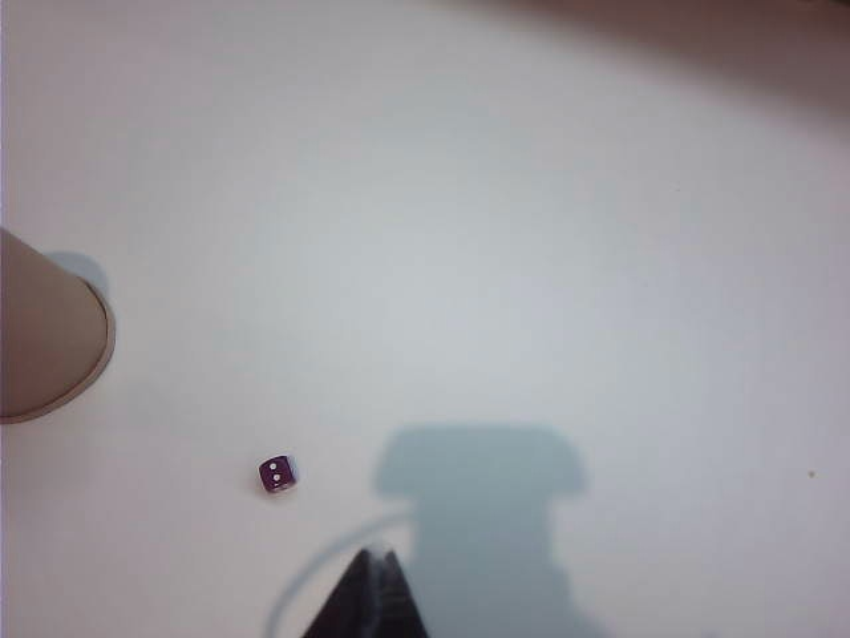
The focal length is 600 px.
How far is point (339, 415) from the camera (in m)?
0.28
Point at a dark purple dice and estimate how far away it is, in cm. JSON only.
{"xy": [279, 475], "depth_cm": 25.4}
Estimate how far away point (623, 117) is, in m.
0.35
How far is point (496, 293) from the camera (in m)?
0.30
